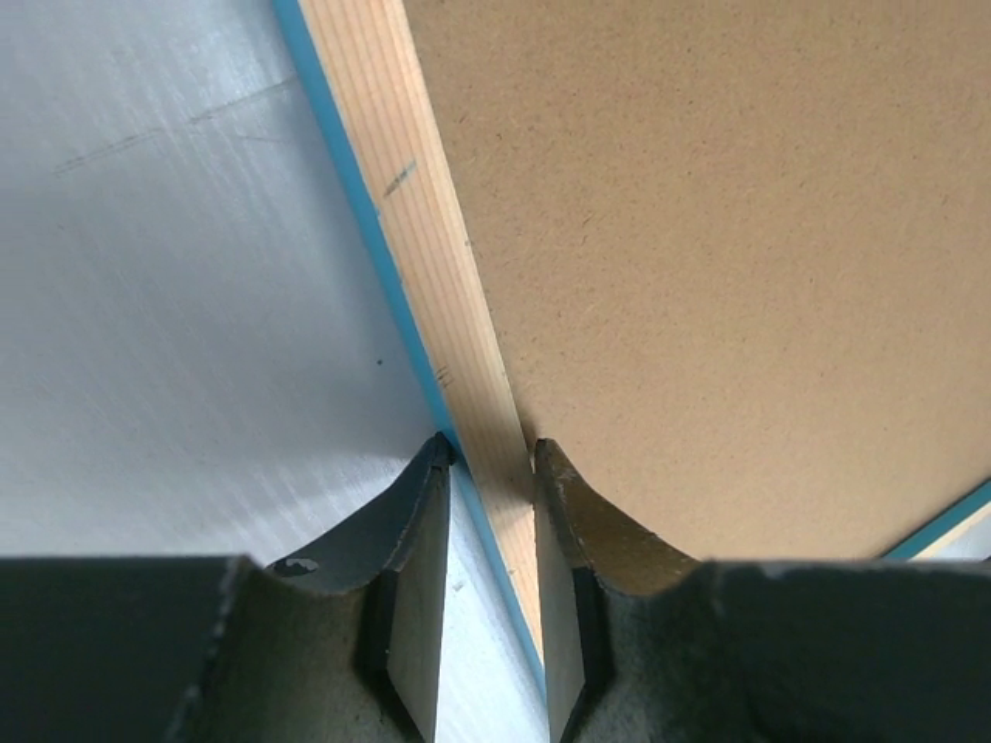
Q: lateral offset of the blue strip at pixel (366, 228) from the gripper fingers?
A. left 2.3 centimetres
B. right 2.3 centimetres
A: A. left 2.3 centimetres
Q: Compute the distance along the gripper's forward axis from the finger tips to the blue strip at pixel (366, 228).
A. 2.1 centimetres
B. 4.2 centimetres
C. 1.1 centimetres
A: C. 1.1 centimetres
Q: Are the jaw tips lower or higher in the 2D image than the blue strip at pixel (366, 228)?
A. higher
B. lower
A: B. lower
